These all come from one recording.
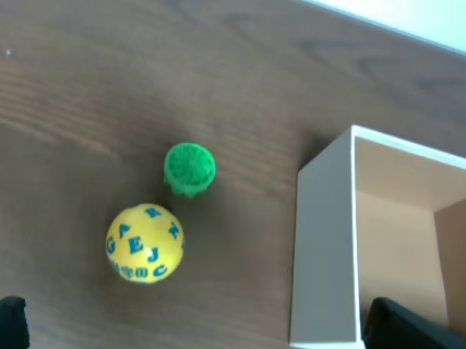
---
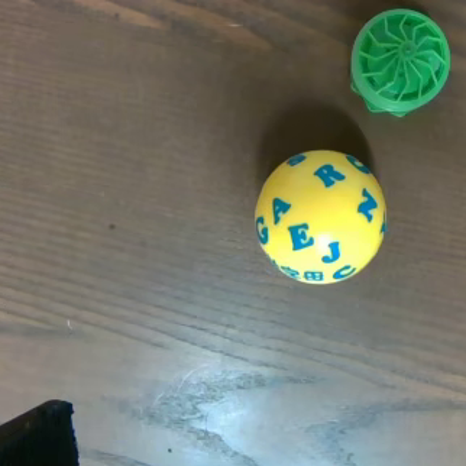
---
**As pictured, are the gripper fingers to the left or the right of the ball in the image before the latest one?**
right

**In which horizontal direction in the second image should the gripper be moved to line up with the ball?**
right

